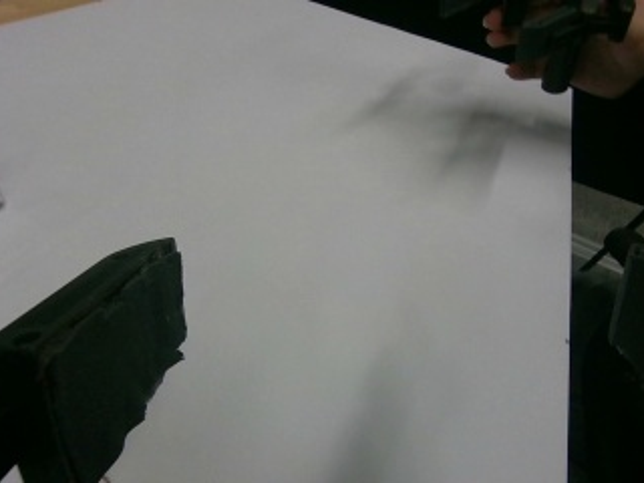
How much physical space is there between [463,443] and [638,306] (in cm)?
13.2

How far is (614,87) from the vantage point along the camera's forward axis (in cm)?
36.0

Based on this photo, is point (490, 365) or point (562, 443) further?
point (490, 365)

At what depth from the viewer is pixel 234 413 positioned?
183mm

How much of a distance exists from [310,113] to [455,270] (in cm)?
19.0

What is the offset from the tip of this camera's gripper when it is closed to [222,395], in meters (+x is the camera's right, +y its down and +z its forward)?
(-0.060, 0.058, 0.076)

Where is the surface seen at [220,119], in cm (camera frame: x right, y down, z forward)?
(-7.8, -9.4, 34.5)

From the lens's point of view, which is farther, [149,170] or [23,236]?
[149,170]

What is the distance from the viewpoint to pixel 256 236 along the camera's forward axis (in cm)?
25.9

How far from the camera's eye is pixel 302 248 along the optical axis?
0.257 meters

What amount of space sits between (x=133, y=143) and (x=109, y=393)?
0.273m

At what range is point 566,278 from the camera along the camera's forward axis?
26.9 cm

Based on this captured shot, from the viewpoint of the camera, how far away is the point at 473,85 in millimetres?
467

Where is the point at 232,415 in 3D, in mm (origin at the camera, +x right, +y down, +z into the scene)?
(-36, 72, 182)

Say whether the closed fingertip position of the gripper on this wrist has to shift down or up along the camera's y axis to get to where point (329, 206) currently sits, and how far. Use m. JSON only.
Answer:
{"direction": "up", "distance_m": 0.031}

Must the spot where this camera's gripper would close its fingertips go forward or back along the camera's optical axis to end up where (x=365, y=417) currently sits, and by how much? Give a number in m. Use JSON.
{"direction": "forward", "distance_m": 0.076}

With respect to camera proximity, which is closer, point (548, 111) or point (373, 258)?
point (373, 258)

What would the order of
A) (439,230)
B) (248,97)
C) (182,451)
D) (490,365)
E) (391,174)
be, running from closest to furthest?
(182,451) → (490,365) → (439,230) → (391,174) → (248,97)

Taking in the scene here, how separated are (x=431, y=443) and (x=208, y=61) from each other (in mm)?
374

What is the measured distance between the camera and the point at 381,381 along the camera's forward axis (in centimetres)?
20.2

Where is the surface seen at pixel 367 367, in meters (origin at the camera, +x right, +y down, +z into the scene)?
(0.022, 0.060, 0.206)

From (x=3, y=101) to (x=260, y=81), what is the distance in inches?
7.50

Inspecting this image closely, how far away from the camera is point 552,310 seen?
24.7cm

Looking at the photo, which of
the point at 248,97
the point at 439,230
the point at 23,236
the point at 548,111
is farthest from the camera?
the point at 548,111

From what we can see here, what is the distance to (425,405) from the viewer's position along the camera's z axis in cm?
19.6

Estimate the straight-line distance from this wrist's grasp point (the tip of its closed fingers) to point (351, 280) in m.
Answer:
0.132

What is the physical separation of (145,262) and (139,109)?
11.62 inches
